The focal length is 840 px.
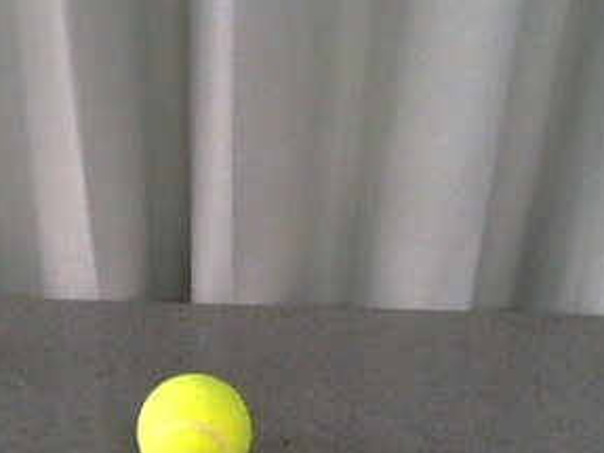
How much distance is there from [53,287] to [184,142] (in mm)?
169

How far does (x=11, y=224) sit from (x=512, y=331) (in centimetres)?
41.7

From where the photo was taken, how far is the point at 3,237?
68.1cm

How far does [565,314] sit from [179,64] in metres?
0.378

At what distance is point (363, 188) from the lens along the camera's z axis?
68.1 cm

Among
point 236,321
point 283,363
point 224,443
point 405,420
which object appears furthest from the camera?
point 236,321

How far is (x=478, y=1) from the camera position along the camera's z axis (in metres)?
0.604

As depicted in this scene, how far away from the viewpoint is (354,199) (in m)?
0.686

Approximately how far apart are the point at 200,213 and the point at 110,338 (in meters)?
0.121

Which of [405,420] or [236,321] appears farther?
[236,321]

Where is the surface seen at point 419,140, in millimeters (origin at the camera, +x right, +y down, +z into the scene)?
(87, -63, 652)

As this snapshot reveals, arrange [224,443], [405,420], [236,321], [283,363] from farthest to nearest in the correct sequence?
1. [236,321]
2. [283,363]
3. [405,420]
4. [224,443]

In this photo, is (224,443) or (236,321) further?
(236,321)

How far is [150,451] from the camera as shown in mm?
466

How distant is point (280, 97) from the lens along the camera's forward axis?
0.625 meters

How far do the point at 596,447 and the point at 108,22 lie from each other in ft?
1.432

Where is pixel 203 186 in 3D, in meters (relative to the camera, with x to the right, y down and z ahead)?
(-0.077, -0.030, 0.650)

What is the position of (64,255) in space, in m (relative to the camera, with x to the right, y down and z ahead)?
(-0.195, 0.024, 0.673)

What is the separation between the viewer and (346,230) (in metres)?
0.700

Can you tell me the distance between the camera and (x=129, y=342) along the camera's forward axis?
0.635 m

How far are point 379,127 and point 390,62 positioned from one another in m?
0.050

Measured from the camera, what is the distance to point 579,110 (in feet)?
2.218

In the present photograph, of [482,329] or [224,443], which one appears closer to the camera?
[224,443]
